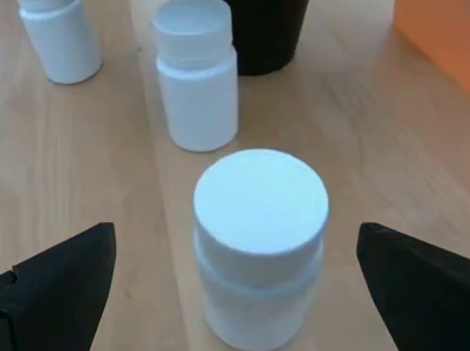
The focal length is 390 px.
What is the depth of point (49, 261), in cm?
7.9
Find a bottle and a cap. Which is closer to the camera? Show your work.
Bottle: at (52, 15), depth ≈ 23.3 cm
Cap: at (192, 18), depth ≈ 17.1 cm
Comparison: 17.1 < 23.3
Answer: cap
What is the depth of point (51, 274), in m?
0.07
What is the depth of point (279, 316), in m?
0.12
